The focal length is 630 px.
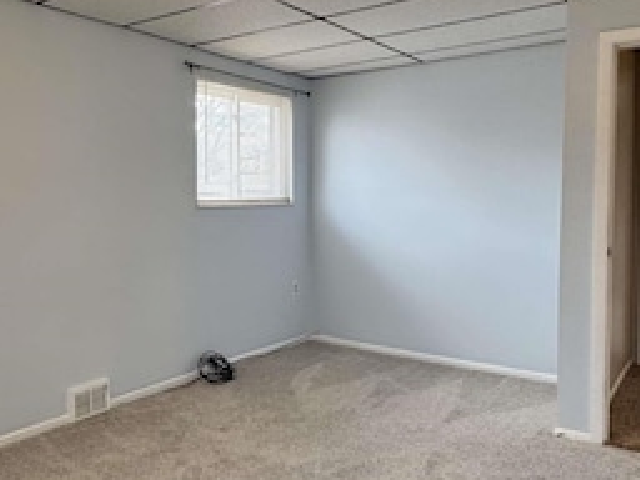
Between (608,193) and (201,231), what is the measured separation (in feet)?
7.91

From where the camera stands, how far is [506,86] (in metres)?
4.73

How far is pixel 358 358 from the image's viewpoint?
508 cm

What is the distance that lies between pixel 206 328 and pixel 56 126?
1832mm

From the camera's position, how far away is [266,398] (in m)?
3.99

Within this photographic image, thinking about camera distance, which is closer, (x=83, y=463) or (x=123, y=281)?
(x=83, y=463)

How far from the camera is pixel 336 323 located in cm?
557

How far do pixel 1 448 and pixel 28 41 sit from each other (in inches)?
83.4

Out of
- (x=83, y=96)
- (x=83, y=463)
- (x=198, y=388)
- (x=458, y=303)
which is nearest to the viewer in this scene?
(x=83, y=463)

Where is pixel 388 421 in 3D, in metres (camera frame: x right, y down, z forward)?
(0.34, 1.02, 3.75)

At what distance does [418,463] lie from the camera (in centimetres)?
318

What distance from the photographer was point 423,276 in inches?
203

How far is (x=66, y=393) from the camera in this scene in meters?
3.38

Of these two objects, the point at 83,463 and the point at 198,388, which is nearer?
the point at 83,463

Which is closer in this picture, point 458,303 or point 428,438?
point 428,438

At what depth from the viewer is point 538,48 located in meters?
4.61

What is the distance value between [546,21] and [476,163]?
1.17m

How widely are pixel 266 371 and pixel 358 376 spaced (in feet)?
2.13

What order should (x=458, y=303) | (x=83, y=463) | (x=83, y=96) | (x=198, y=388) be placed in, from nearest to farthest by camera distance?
(x=83, y=463)
(x=83, y=96)
(x=198, y=388)
(x=458, y=303)

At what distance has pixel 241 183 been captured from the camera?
4.86 metres

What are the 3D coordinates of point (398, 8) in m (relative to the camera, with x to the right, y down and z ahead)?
(0.38, -1.25, 3.54)

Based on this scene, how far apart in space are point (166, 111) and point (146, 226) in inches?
30.1

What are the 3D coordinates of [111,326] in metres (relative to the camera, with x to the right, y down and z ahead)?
(-1.28, 0.52, 3.65)
